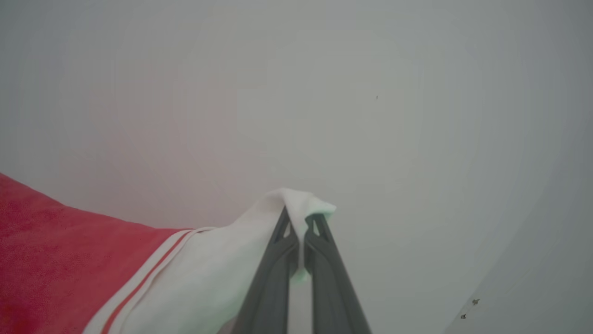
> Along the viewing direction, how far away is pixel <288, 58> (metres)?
Close to 0.314 metres.
